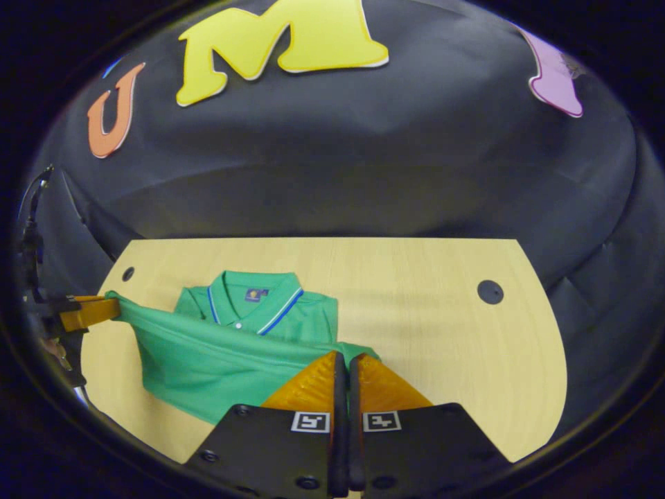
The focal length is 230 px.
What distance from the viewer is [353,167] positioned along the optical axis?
1.075ft

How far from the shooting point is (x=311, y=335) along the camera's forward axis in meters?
0.297

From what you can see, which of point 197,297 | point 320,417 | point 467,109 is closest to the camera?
point 320,417

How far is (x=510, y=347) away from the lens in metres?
0.231

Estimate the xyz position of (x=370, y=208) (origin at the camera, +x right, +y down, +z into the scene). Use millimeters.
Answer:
(68, -85, 392)

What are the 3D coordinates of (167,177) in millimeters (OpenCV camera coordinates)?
(-349, -173, 346)

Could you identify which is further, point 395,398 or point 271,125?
point 271,125

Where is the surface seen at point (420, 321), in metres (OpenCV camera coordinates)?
(0.131, 0.123, 0.301)

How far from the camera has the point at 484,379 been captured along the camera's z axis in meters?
0.205

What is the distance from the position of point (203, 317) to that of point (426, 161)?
1.558ft

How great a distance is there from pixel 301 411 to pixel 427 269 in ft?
1.181

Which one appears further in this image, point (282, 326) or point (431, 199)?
point (431, 199)

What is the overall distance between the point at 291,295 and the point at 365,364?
252 mm

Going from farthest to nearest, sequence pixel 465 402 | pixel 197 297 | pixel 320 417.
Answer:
pixel 197 297
pixel 465 402
pixel 320 417

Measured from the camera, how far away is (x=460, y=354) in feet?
0.808

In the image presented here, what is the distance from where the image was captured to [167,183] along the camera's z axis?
35.6 centimetres

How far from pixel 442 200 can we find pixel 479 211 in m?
0.092

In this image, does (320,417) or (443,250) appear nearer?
(320,417)

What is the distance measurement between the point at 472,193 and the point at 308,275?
345 millimetres

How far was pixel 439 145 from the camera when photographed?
0.902ft

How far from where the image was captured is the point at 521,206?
1.074 ft

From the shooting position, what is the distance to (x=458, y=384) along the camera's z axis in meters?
0.211

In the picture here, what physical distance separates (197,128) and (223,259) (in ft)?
0.998
